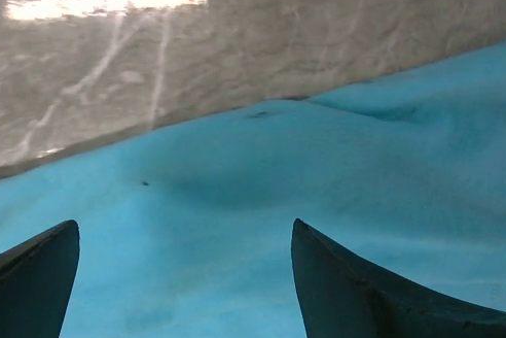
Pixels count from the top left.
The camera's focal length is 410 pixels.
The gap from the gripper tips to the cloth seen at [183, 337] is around 9.3 cm.
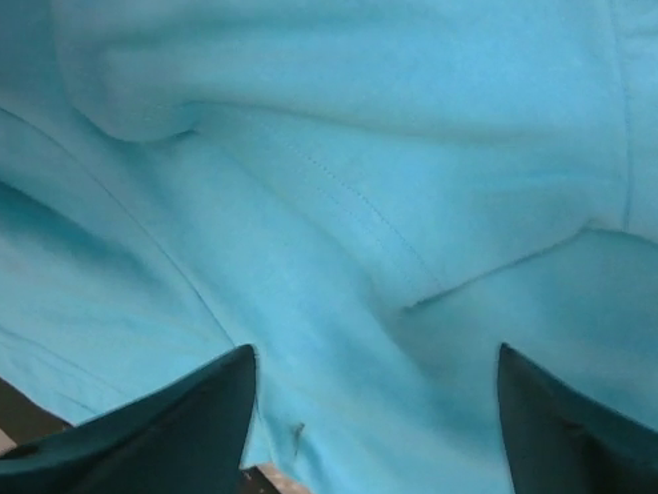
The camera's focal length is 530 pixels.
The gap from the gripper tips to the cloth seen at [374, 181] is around 6.2 cm.
